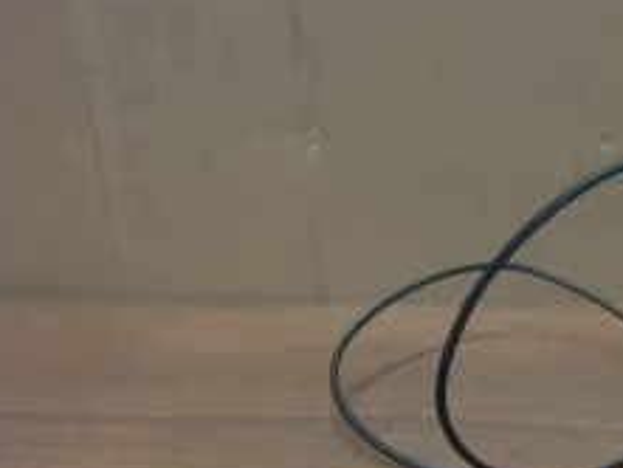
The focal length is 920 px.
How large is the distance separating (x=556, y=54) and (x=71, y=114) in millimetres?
327

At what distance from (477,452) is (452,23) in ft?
0.890

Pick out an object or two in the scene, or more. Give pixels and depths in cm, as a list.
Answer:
- brown cardboard wall (511, 32): 56.9 cm

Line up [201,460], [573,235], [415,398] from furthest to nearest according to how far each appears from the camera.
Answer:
[573,235], [415,398], [201,460]

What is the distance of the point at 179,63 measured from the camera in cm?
63.8

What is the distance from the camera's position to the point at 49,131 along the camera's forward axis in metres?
0.682

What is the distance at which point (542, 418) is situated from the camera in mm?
474

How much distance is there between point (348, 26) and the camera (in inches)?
23.53

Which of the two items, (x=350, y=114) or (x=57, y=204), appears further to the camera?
(x=57, y=204)

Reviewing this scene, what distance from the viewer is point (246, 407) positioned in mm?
526

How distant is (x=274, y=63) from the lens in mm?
619

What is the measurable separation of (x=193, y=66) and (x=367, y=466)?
30.5 centimetres

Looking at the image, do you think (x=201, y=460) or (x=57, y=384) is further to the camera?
(x=57, y=384)

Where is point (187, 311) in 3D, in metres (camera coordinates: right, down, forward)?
(-0.083, 0.055, 0.666)

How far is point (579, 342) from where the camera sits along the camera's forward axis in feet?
1.817

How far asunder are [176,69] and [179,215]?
3.97 inches

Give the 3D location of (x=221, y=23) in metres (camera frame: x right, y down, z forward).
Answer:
(-0.052, -0.131, 0.621)

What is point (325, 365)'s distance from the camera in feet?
1.855
